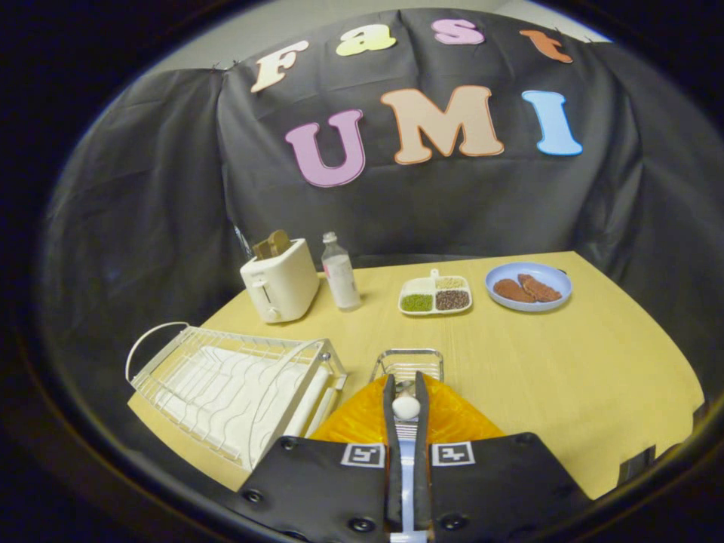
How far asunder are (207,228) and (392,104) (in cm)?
85.8

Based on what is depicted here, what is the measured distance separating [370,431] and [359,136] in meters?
0.843

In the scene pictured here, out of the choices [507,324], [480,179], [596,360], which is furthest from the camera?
[480,179]

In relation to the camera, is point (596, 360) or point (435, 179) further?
point (435, 179)

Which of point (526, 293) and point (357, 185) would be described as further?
point (357, 185)

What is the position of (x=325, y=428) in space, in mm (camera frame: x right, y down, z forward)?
(-19, 74, 83)

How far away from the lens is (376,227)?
2.675 feet

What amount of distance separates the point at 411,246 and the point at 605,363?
0.679 meters

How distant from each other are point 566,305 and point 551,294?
42mm

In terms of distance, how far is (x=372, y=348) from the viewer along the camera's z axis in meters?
0.416

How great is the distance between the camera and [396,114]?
62.3cm

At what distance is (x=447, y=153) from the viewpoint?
2.068ft

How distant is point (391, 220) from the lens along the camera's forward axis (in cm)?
78.8

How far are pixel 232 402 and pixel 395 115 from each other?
925 millimetres

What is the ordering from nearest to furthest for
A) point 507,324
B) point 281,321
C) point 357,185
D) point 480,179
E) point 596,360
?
point 596,360
point 507,324
point 281,321
point 480,179
point 357,185

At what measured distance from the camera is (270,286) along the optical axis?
0.519 m

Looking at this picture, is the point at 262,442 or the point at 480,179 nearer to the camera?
the point at 262,442

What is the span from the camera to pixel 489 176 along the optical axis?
2.012 feet

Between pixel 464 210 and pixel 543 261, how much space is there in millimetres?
296

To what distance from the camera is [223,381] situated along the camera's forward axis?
0.384 metres

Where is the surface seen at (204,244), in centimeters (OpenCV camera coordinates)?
(-65.0, -12.8, 84.9)

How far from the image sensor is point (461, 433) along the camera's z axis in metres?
0.071

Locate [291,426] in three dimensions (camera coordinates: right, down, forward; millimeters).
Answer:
(-100, 216, 241)
